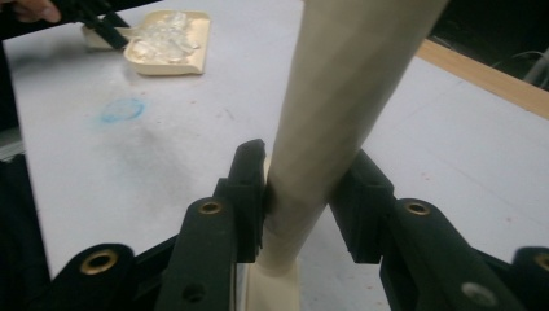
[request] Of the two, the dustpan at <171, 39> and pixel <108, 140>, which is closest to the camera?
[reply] Pixel <108, 140>, it seems.
